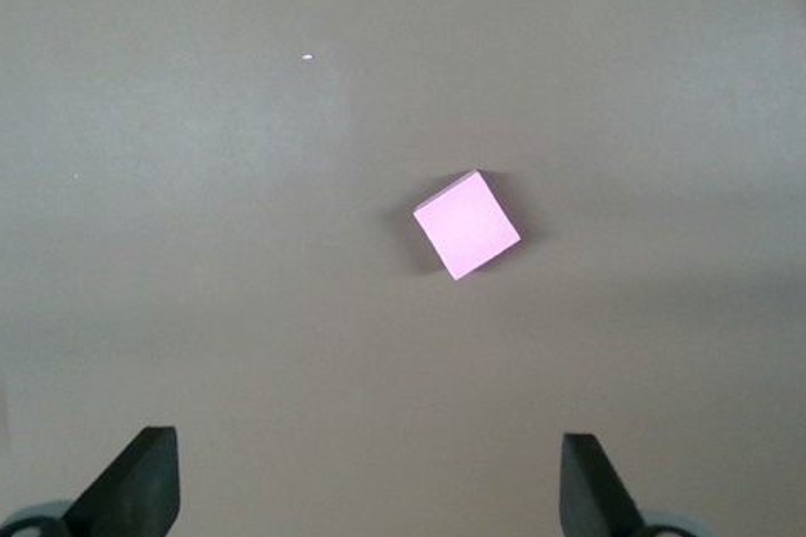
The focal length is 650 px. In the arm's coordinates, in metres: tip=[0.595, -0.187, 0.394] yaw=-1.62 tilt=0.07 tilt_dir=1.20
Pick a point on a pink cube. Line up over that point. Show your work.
Pink cube: at (464, 222)
Where the gripper would land: (432, 261)
Error right in the picture ≈ 0.027 m
Error up in the picture ≈ 0.038 m
Picture right, in the arm's axes = (cos(yaw), sin(yaw)) = (cos(-1.62), sin(-1.62)) = (-0.049, -0.999)
Picture up, in the arm's axes = (-sin(yaw), cos(yaw)) = (0.999, -0.049)
Move = error right × picture right + error up × picture up = 0.027 × (-0.049, -0.999) + 0.038 × (0.999, -0.049) = (0.037, -0.029) m
New position = tip + move = (0.595, -0.187) + (0.037, -0.029) = (0.632, -0.216) m
Length of the move = √(0.037² + (-0.029)²) = 0.047 m
Lined up before the move (within 0.02 m)? 0.047 ≥ 0.02, so no
